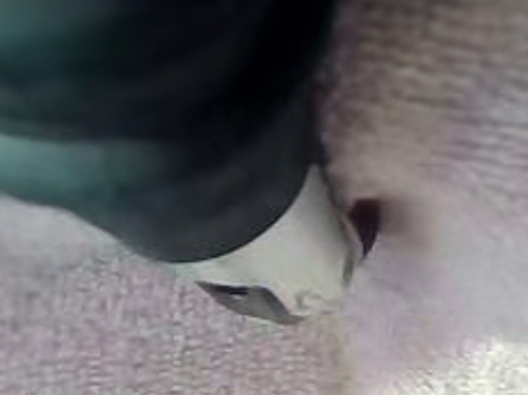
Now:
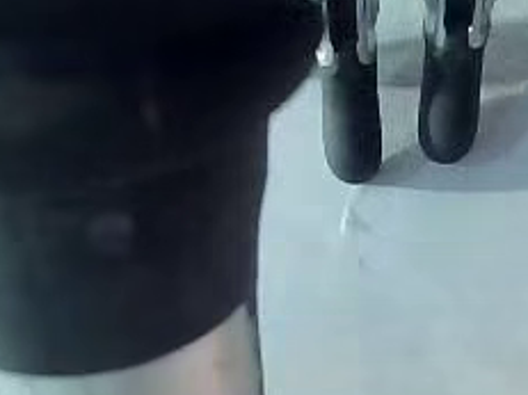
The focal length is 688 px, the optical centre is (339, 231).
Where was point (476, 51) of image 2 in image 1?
out of view
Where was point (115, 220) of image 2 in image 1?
moved
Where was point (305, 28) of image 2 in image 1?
on the gripper
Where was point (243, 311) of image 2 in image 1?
on the gripper
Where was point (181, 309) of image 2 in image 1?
on the gripper
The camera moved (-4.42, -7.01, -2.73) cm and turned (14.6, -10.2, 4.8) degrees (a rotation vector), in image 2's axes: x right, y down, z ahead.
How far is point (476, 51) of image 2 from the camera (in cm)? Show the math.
Same point in image 1: out of view, so can't triangulate
Depth by eye ~ 14.4 cm
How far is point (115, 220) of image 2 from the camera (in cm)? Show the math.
Same point in image 1: it moved, so can't triangulate
Depth by eye ~ 6.0 cm
